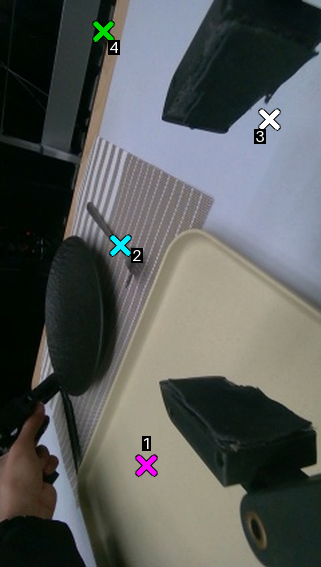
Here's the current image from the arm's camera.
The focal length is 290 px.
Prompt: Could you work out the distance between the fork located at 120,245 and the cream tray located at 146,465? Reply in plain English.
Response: About 8.8 inches.

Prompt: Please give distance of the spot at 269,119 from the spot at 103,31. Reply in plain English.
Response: Close to 71.9 inches.

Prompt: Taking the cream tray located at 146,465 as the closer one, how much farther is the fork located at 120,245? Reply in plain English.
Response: 2.0 inches more distance.

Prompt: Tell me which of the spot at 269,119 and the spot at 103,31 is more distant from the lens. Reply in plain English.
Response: It would be the spot at 103,31.

